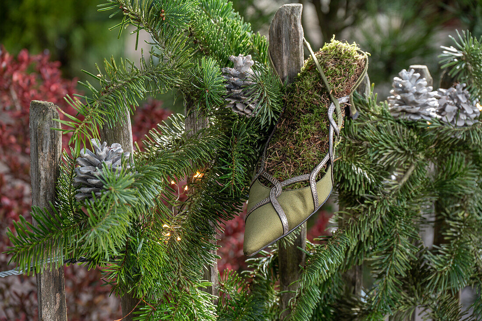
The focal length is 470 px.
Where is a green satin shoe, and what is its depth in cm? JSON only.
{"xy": [276, 191], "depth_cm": 50.6}
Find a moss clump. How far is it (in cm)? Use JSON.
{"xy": [312, 111], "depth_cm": 53.8}
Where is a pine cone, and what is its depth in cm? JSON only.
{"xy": [96, 167], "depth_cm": 44.9}
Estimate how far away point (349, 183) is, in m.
0.62
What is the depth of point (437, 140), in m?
0.65
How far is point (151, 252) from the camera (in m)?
0.50
